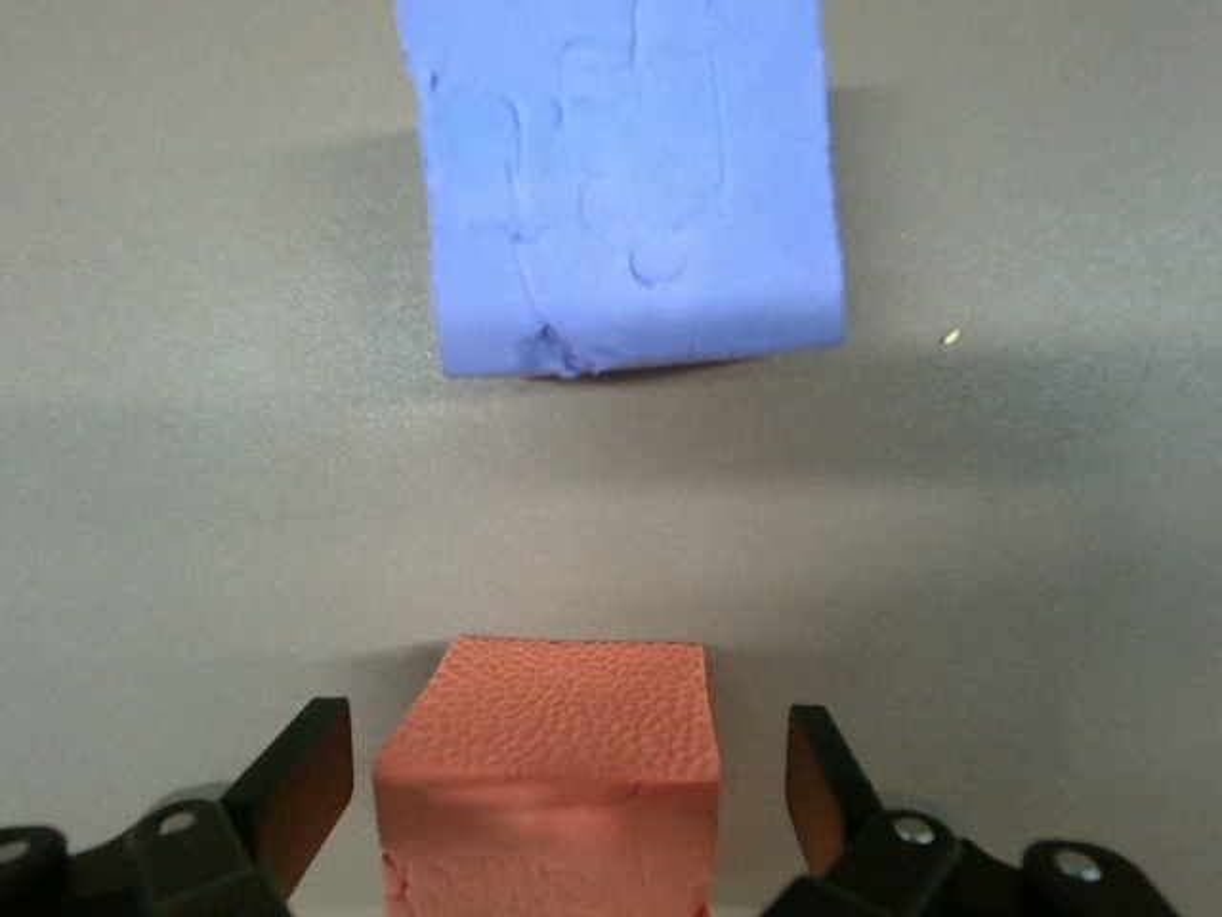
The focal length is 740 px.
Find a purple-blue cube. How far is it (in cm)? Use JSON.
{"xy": [631, 182], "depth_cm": 10.8}
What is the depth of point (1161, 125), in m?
0.156
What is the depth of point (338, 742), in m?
0.144
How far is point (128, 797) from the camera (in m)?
0.190
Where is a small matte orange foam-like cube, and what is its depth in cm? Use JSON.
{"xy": [550, 774], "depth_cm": 12.2}
